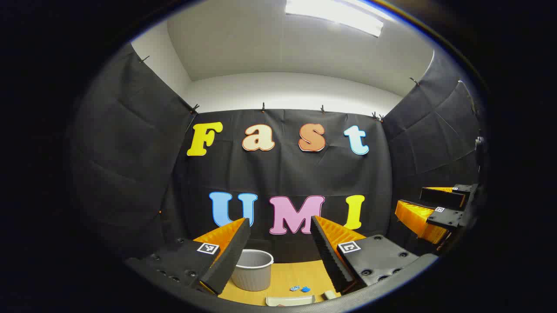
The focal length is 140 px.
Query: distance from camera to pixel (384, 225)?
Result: 28.6 in
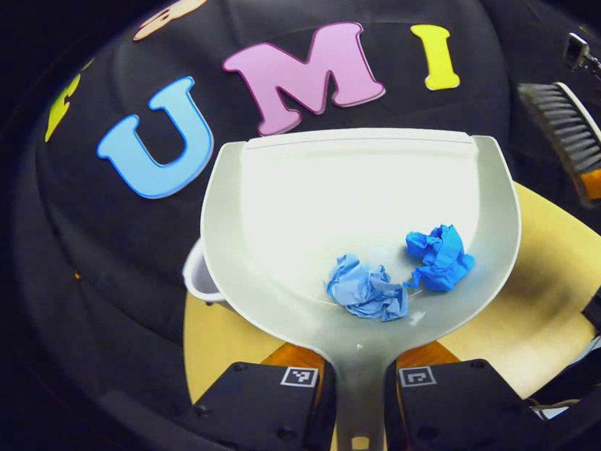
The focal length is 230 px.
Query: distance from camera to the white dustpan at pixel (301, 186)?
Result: 6.6 in
